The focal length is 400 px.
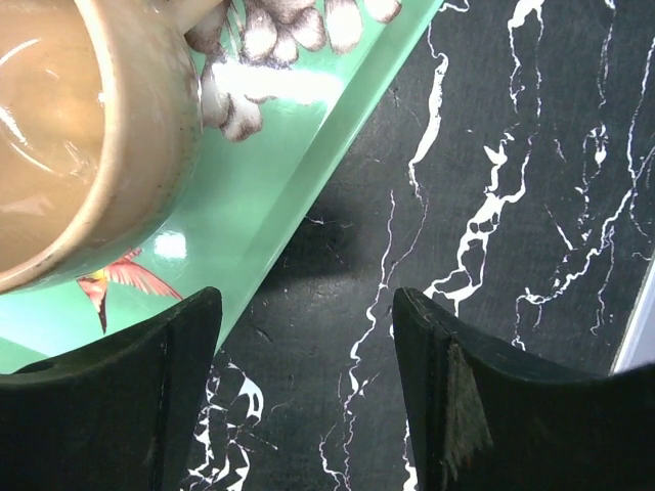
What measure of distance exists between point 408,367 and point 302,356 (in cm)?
9.4

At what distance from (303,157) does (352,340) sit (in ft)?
0.315

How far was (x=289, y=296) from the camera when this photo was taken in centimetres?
19.5

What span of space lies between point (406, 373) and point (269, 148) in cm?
10.6

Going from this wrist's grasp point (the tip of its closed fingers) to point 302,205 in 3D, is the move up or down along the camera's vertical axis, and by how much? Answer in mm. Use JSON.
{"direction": "up", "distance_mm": 36}

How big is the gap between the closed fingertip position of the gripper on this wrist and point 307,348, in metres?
0.065

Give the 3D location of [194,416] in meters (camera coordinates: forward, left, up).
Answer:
(0.116, 0.039, -0.049)

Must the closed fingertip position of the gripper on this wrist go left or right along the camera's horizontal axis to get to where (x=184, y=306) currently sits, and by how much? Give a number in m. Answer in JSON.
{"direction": "left", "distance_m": 0.033}

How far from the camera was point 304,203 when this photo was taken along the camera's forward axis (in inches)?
7.09

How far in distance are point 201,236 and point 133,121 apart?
0.099 meters

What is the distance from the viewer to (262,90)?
0.165 m

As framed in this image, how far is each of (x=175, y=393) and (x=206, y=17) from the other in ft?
0.448

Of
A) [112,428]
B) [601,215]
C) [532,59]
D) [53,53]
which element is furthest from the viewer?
[601,215]

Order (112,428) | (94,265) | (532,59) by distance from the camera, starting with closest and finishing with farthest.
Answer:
(112,428) → (94,265) → (532,59)

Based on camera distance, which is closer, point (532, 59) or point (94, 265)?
point (94, 265)

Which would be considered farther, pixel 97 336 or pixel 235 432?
pixel 235 432

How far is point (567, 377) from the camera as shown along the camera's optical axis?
0.063m

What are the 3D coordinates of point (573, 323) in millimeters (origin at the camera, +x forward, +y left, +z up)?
(228, -140, -43)

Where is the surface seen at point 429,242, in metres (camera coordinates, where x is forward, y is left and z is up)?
(0.199, -0.050, 0.003)

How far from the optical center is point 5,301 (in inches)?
6.81

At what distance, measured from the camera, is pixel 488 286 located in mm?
212

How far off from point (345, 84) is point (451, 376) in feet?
0.423

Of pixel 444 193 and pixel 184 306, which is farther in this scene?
pixel 444 193

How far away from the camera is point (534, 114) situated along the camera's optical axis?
0.616 ft

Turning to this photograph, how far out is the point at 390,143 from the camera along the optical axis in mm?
181

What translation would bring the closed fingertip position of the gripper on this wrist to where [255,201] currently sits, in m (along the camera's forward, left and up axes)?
(0.028, 0.024, 0.038)

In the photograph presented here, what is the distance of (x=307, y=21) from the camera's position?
0.160 m
